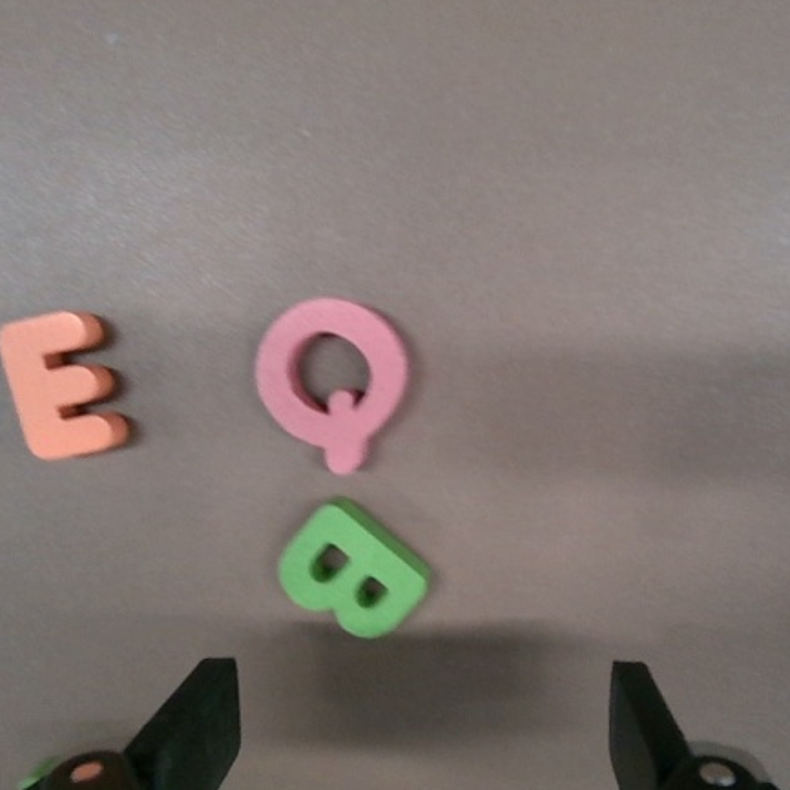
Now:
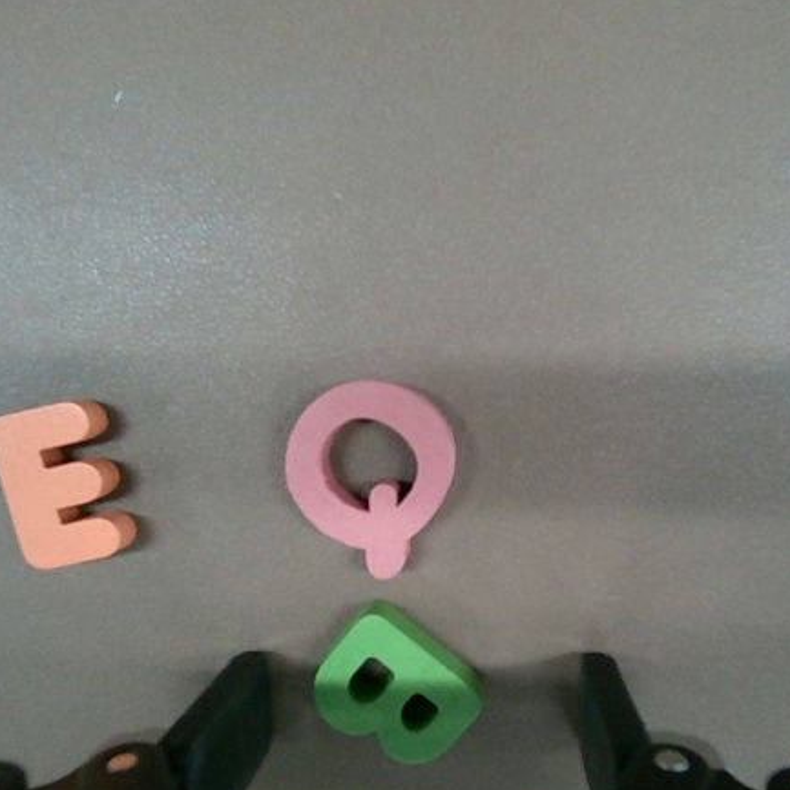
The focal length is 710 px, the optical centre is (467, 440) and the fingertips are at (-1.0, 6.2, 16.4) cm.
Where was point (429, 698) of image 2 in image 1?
[380, 580]
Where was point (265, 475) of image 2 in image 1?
[239, 382]
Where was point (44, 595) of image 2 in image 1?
[46, 485]
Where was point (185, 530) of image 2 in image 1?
[169, 430]
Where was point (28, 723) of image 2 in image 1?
[33, 597]
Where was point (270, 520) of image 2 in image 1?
[244, 423]
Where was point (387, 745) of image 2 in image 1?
[342, 619]
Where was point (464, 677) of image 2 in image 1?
[410, 563]
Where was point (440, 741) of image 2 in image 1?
[389, 617]
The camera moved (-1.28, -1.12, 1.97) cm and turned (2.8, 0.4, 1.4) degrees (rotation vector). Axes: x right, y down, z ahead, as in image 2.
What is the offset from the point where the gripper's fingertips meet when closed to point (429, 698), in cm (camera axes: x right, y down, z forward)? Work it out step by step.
Match in image 1: (380, 580)
Lens distortion: small
With the camera's turn undone = (380, 580) rotated by (-2.8, -0.4, -1.4) degrees = (378, 619)
Disparity in y = 619 − 698 = -79 px
Pixels from centre = 619 − 440 = 179 px
Depth = (focal length × move down − pixels from centre × move ahead) ÷ disparity = (710 × (-1.12) − 179 × 1.97) ÷ (-79) = (-795.2 − 352.63) ÷ (-79) = -1147.83 ÷ (-79) = 14.5 cm
Right of the camera = (x − centre x) × depth ÷ focal length = (429 − 467) × 14.5 ÷ 710 = -0.8 cm
Down from the camera = (y − centre y) × depth ÷ focal length = (698 − 440) × 14.5 ÷ 710 = 5.3 cm
Offset = (right, down, depth) − fingertips = (-0.8, 5.3, 14.5) − (-1.0, 6.2, 16.4) = (0.2, -0.9, -1.9) cm
Between the fingers? maybe
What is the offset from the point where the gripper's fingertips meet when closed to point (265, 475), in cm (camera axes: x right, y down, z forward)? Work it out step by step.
Match in image 1: (239, 382)
Lens distortion: small
With the camera's turn undone = (239, 382) rotated by (-2.8, -0.4, -1.4) degrees = (233, 422)
Disparity in y = 422 − 475 = -53 px
Pixels from centre = 422 − 440 = -18 px
Depth = (focal length × move down − pixels from centre × move ahead) ÷ disparity = (710 × (-1.12) − (-18) × 1.97) ÷ (-53) = (-795.2 − (-35.46)) ÷ (-53) = -759.74 ÷ (-53) = 14.3 cm
Right of the camera = (x − centre x) × depth ÷ focal length = (265 − 467) × 14.3 ÷ 710 = -4.1 cm
Down from the camera = (y − centre y) × depth ÷ focal length = (475 − 440) × 14.3 ÷ 710 = 0.7 cm
Offset = (right, down, depth) − fingertips = (-4.1, 0.7, 14.3) − (-1.0, 6.2, 16.4) = (-3.1, -5.5, -2.1) cm
Between the fingers? no
